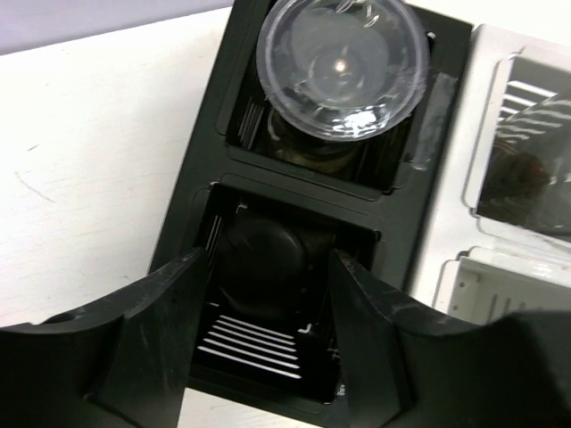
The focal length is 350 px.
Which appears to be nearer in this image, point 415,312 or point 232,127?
point 415,312

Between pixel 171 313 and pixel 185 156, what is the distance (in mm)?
73

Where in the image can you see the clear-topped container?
(341,67)

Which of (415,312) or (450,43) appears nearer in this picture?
(415,312)

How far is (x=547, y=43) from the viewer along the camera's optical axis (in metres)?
0.154

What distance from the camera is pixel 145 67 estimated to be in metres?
0.288

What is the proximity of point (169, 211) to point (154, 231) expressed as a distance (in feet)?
0.459

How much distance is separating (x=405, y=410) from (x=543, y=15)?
36.2 centimetres

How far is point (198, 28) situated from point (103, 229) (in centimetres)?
18.4

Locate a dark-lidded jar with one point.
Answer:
(263, 254)

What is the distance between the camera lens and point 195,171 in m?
0.151

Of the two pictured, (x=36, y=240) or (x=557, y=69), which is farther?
(x=36, y=240)

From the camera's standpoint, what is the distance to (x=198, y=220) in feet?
0.491

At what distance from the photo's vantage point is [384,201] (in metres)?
0.150

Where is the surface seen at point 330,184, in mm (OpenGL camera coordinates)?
(22, 14, -150)

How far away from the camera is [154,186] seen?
282 millimetres

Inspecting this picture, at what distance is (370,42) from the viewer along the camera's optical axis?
126 mm

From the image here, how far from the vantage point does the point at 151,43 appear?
289mm

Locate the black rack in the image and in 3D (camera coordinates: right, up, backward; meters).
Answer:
(201, 160), at (-0.033, 0.024, -0.151)

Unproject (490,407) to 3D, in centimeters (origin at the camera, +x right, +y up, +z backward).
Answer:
(2.5, -2.3, -4.1)
